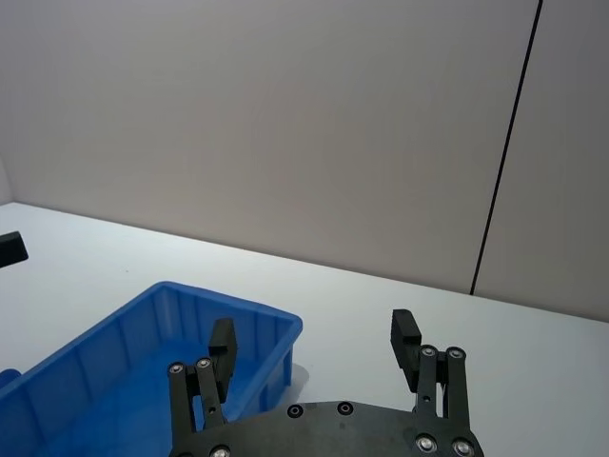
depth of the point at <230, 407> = 13.8 inches
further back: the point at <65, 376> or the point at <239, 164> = The point at <239, 164>
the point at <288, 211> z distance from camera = 24.1 inches
